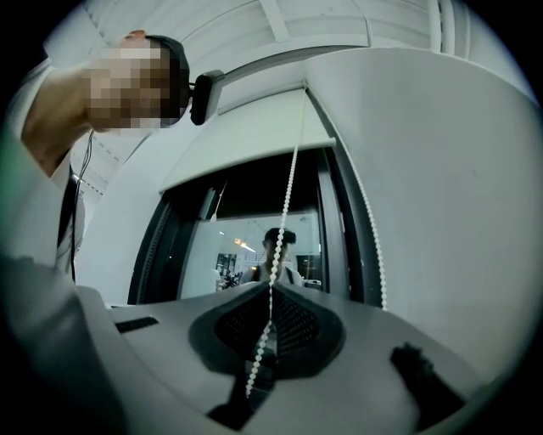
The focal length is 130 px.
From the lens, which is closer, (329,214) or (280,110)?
(329,214)

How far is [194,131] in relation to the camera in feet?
2.20

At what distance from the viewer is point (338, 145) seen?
1.009ft

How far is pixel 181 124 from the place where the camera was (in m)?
0.57

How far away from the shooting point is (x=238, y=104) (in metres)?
0.82

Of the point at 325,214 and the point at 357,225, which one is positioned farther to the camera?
the point at 325,214

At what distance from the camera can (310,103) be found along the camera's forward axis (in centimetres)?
49.4

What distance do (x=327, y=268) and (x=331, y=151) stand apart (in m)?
0.30

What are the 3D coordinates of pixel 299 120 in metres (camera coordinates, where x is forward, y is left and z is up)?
(0.419, -0.098, 0.371)

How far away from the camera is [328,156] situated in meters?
0.34

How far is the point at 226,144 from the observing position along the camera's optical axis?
47.4cm

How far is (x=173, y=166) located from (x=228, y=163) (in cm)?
42.4

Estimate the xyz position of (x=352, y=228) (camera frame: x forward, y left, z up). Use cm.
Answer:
(21.2, -14.5, -2.2)

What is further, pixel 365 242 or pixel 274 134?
pixel 274 134

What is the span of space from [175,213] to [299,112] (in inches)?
28.86

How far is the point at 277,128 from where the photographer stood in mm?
423

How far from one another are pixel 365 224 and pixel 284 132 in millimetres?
378

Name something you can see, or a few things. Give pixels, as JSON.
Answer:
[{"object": "bead chain", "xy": [285, 210]}]
